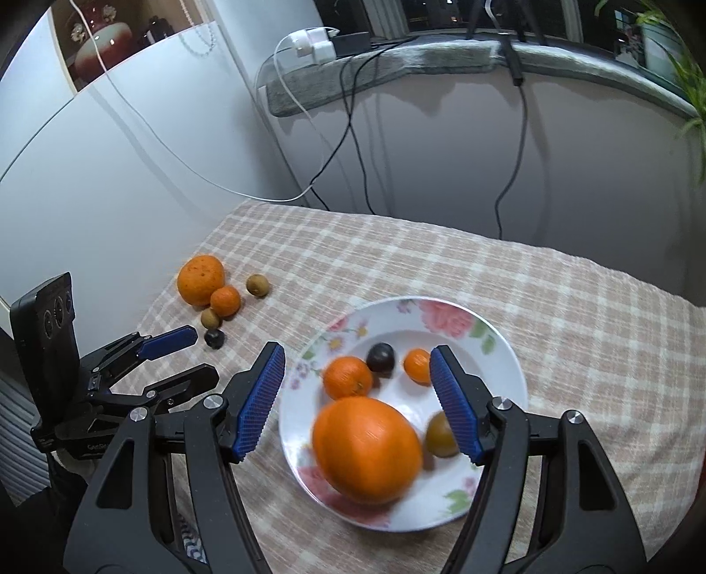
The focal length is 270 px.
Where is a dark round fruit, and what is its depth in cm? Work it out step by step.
Location: (381, 355)
Endpoints: (377, 373), (385, 343)
Apparent size = √((385 - 377)² + (373 - 343)²) = 31 px
True size ≈ 2.5 cm
Depth = focal length · true size / apparent size = 270 · 2.5 / 31 = 21.8 cm
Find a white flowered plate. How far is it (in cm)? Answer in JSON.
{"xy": [442, 491], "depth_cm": 13.0}
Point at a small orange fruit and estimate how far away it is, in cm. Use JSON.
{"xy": [415, 363], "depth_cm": 19.3}
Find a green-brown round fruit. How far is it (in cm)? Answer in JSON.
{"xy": [440, 441], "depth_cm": 14.7}
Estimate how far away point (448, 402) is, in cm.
9.1
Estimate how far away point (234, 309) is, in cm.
31.0
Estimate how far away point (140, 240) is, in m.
0.359
